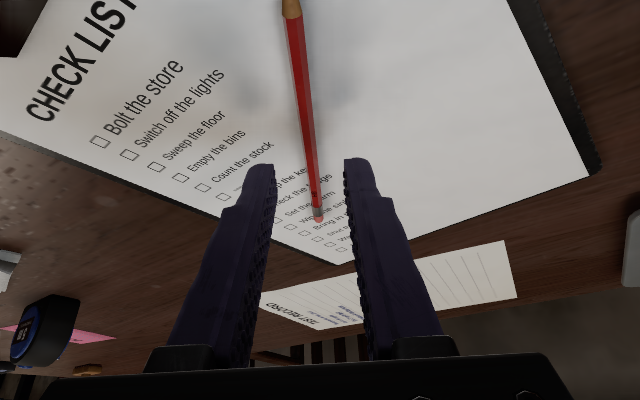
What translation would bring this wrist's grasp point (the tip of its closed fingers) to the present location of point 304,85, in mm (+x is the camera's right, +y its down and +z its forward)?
(-2, -39, -5)

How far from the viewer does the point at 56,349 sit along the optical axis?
0.397m

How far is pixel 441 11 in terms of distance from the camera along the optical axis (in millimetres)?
143

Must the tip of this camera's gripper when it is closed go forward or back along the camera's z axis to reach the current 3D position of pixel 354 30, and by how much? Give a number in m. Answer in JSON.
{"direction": "back", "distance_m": 0.020}

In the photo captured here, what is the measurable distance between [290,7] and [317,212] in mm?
146

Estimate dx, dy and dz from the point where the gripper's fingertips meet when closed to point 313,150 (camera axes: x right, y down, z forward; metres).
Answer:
(0.001, -0.017, 0.034)

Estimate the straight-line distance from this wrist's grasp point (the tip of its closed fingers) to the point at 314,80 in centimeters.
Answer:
4.4

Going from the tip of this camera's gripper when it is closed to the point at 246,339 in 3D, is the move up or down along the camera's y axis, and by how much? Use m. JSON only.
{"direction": "down", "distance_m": 0.043}

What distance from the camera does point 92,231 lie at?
0.291 metres

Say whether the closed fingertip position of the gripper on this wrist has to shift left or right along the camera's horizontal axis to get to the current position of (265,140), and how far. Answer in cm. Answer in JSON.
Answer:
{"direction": "left", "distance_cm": 2.5}

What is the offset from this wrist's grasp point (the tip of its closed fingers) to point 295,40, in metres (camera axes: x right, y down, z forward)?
(-0.005, -0.051, -0.024)

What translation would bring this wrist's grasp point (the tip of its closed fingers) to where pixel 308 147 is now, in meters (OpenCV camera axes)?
(-0.002, -0.018, 0.030)

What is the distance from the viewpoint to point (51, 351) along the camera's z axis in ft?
1.292

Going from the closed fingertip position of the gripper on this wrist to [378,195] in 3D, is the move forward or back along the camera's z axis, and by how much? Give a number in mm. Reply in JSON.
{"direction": "back", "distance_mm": 36}

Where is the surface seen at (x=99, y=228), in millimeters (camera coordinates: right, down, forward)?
(-167, 22, 287)

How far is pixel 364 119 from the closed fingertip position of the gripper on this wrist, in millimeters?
47

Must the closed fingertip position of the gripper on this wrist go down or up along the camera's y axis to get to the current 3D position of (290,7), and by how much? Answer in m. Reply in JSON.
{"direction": "up", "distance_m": 0.058}

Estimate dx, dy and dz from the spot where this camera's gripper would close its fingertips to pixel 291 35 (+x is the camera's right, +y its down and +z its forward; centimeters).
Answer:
(-0.6, -5.2, -2.6)
